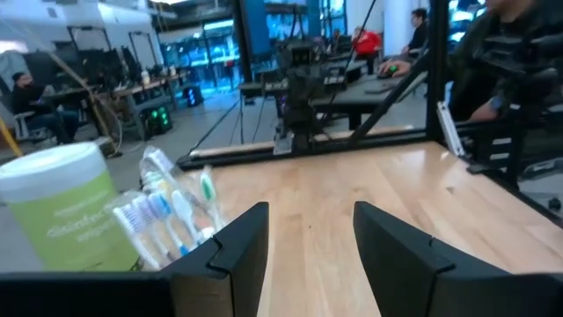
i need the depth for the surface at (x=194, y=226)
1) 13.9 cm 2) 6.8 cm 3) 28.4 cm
3
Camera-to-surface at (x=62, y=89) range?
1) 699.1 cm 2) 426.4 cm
2
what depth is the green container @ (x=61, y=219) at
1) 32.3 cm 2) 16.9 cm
1
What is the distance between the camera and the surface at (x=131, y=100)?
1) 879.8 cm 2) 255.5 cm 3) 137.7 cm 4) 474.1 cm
4
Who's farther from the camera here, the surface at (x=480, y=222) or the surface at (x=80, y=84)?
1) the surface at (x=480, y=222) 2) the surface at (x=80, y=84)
2
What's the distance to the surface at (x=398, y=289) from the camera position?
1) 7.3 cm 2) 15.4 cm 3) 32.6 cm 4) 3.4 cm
1
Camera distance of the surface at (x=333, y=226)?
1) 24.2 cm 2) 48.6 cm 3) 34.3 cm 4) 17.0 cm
2
